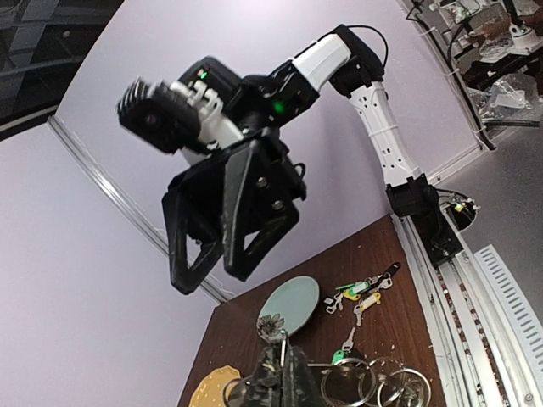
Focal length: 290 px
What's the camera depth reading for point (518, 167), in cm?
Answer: 47.2 cm
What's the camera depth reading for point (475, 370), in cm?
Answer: 28.8 cm
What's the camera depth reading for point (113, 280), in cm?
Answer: 74.3 cm
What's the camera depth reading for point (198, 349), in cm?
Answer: 84.3 cm
